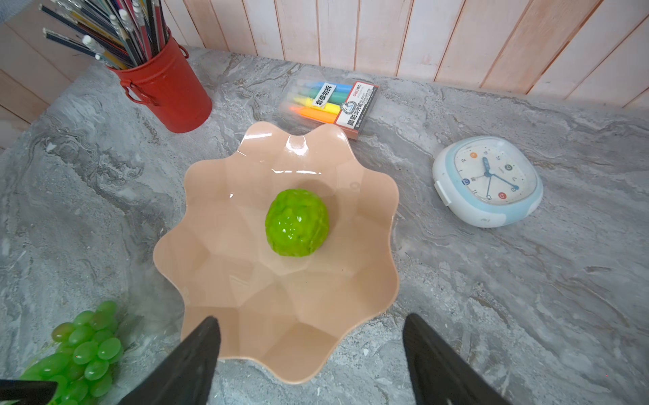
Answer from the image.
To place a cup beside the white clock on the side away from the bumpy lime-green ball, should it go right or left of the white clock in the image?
right
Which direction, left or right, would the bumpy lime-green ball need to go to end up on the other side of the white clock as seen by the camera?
right
